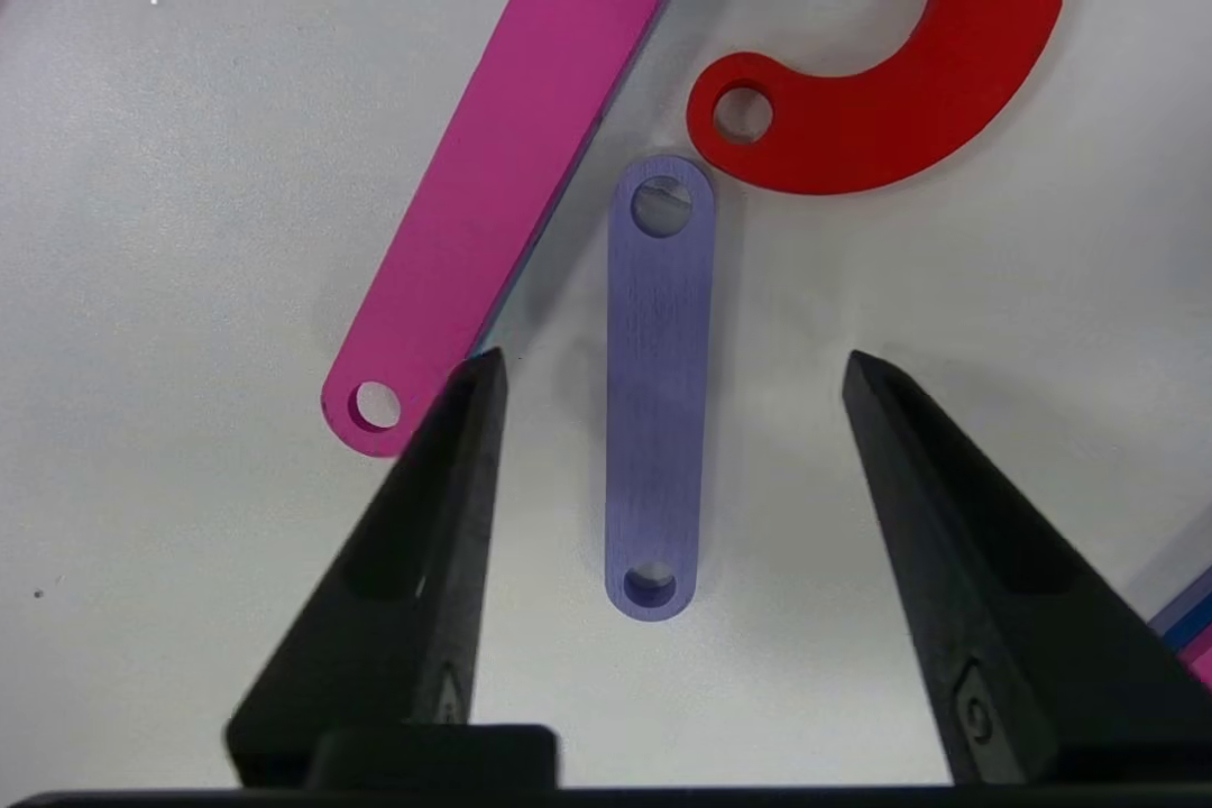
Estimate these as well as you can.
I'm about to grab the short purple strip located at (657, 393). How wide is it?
Roughly 0.018 m.
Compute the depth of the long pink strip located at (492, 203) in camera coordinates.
Roughly 0.119 m.
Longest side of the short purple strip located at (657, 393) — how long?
Roughly 0.089 m.
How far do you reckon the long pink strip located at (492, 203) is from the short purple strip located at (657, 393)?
Roughly 0.044 m.
